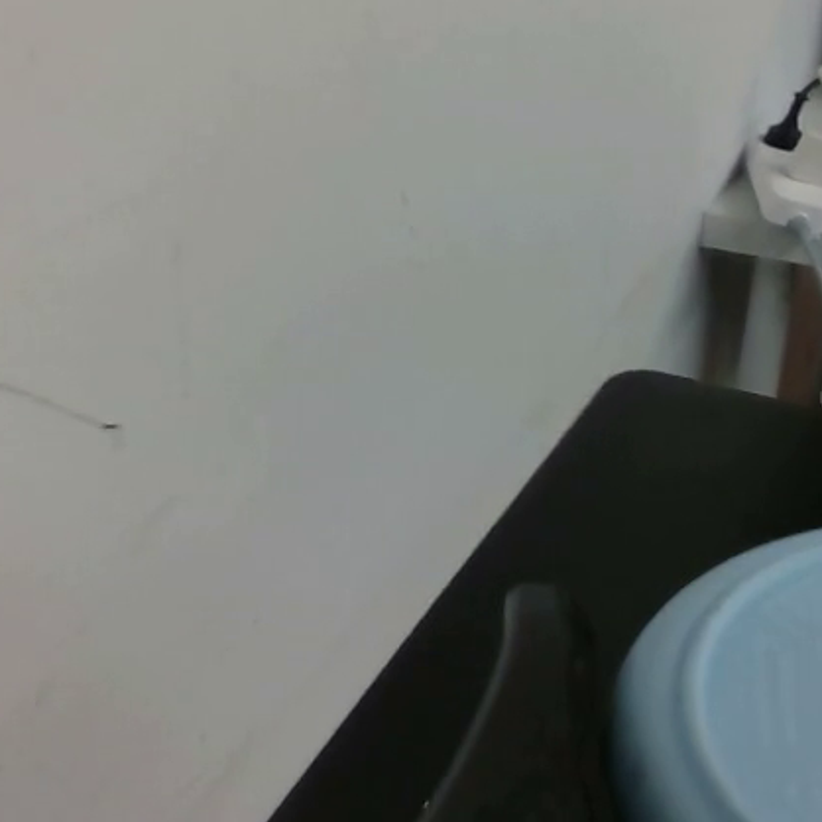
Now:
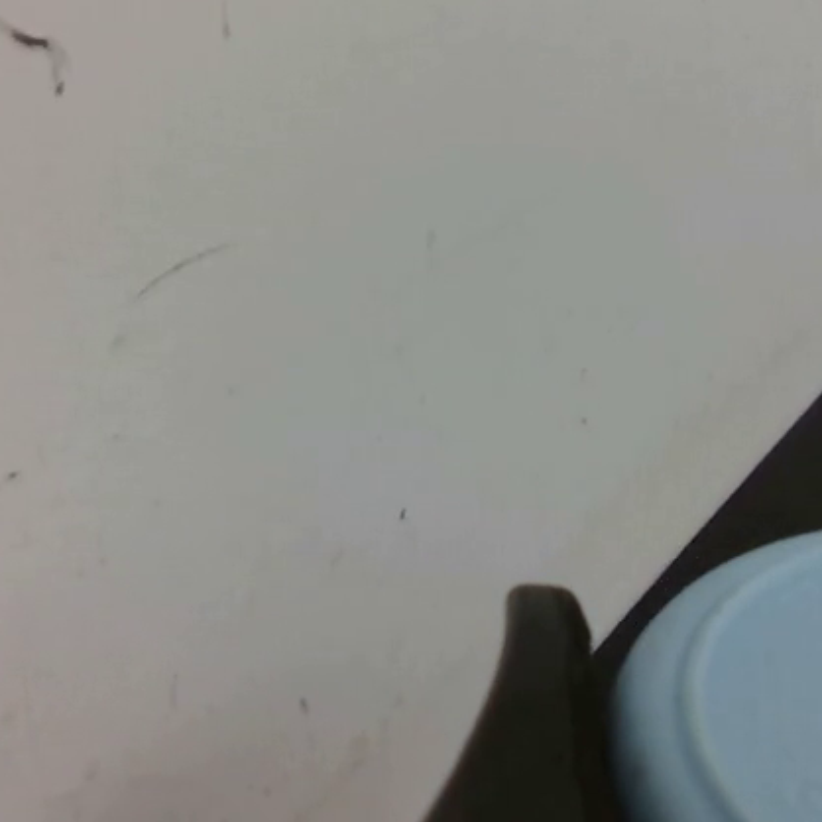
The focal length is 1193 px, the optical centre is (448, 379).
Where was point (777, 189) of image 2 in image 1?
[486, 393]
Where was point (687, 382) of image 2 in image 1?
[434, 522]
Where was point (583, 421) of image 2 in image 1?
[371, 562]
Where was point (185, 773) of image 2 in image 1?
[164, 799]
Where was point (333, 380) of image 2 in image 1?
[238, 574]
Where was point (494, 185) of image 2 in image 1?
[319, 448]
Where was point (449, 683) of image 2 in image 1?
[296, 733]
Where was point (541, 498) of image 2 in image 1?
[347, 613]
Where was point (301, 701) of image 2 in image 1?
[219, 753]
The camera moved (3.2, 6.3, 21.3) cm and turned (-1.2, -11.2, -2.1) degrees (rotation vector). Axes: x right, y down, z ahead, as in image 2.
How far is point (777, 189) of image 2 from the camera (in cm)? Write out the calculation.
Match in image 1: (486, 393)
Lens distortion: small
With the camera's turn undone = (486, 393) rotated by (1.2, 11.2, 2.1) degrees = (724, 374)
Shift in y = 374 − 189 = 185 px
Pixels from centre = 374 − 379 = -5 px
Depth = (focal length × move down − pixels from centre × move ahead) ÷ shift = (1193 × 6.3 − (-5) × 21.3) ÷ 185 = (7515.9 − (-106.5)) ÷ 185 = 7622.4 ÷ 185 = 41.2 cm
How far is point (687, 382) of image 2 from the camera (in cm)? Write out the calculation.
Match in image 1: (434, 522)
Lens distortion: small
With the camera's turn undone = (434, 522) rotated by (1.2, 11.2, 2.1) degrees = (665, 503)
Shift in y = 503 − 382 = 121 px
Pixels from centre = 503 − 379 = 124 px
Depth = (focal length × move down − pixels from centre × move ahead) ÷ shift = (1193 × 6.3 − 124 × 21.3) ÷ 121 = (7515.9 − 2641.2) ÷ 121 = 4874.7 ÷ 121 = 40.3 cm
